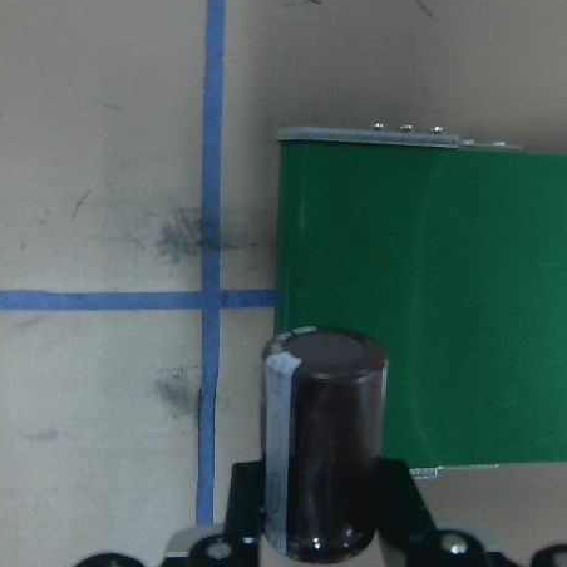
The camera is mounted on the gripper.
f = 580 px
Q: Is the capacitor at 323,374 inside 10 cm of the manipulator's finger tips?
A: Yes.
